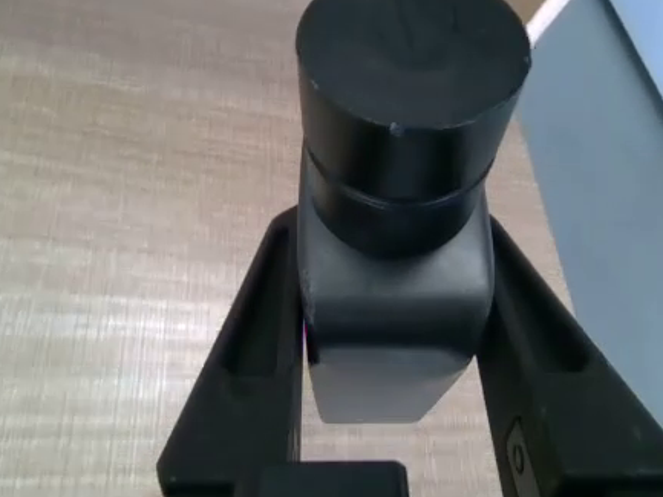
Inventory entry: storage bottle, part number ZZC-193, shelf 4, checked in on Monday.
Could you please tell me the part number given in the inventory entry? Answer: The part number given is ZZC-193.
how much behind the point at (349, 34) is the point at (209, 291)
Use cm. Answer in a sentence. Answer: The point at (209, 291) sits 16.9 centimeters further back.
Which one's nearer, the matt black plastic container @ (408, 68) or the point at (195, 72)? Tell me briefly. Answer: the matt black plastic container @ (408, 68)
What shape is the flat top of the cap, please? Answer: Round
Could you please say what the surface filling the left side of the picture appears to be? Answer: A light wood-grain surface
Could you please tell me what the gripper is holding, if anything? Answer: A black bottle-like container
